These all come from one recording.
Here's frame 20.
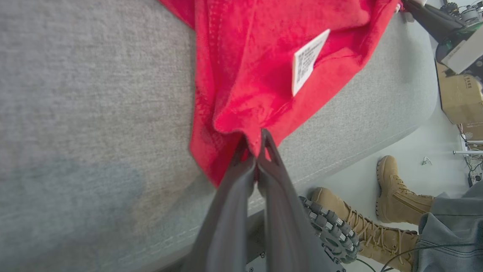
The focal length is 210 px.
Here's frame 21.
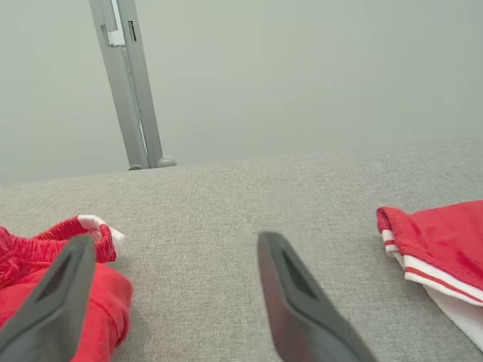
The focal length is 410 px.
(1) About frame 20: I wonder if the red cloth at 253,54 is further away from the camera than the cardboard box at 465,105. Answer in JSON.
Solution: {"value": false}
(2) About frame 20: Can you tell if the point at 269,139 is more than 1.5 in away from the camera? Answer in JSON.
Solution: {"value": true}
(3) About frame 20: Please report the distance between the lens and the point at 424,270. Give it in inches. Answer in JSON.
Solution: {"value_in": 18.7}
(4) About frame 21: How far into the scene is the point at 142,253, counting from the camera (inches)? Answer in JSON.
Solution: {"value_in": 12.5}
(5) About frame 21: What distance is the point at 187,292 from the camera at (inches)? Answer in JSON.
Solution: {"value_in": 10.9}
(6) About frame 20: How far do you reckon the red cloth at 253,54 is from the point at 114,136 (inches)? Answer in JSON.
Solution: {"value_in": 3.0}
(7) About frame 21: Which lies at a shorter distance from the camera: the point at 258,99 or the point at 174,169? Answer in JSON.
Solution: {"value": "point at 174,169"}
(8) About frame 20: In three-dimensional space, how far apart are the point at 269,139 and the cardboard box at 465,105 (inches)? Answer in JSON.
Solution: {"value_in": 93.5}
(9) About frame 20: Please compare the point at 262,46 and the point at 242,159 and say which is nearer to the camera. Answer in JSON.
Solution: {"value": "point at 242,159"}
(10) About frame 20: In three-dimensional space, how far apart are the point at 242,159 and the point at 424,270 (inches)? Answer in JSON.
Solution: {"value_in": 26.3}
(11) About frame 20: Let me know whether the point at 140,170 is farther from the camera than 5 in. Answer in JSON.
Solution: {"value": false}
